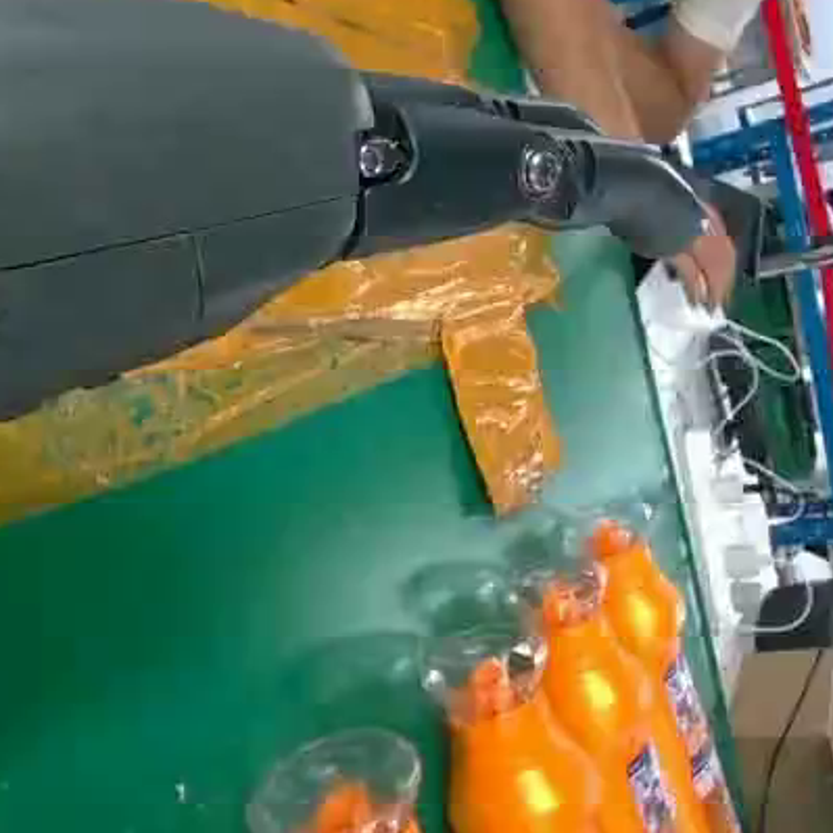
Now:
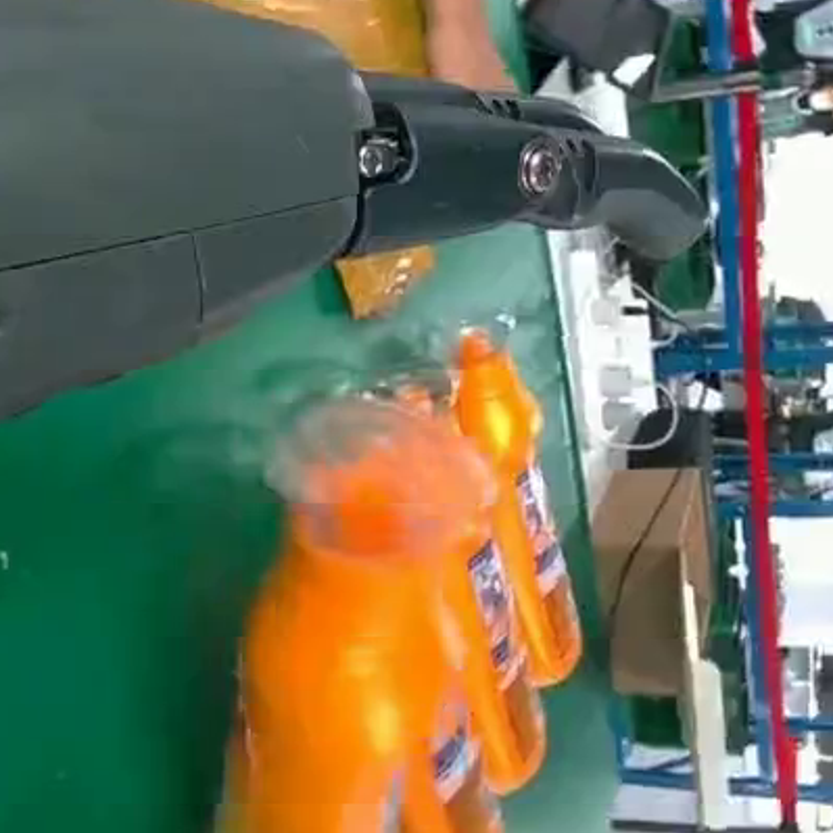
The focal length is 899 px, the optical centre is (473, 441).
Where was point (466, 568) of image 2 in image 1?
[627, 776]
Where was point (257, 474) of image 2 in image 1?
[416, 684]
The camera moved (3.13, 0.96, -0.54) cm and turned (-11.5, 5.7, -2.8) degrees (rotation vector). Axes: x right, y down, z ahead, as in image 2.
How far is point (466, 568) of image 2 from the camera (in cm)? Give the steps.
Match in image 1: (627, 776)
Lens distortion: small
Corrected for the turn = (627, 776) rotated by (11.5, -5.7, 2.8) degrees = (519, 584)
Disparity in x = 519 - 466 = 53 px
Pixels from centre = 519 - 473 = 46 px
Depth = (focal length · move right - pixels from centre · move ahead) / disparity = (899 · 3.13 - 46 · (-0.54)) / 53 = (2813.87 - (-24.84)) / 53 = 2838.71 / 53 = 53.6 cm
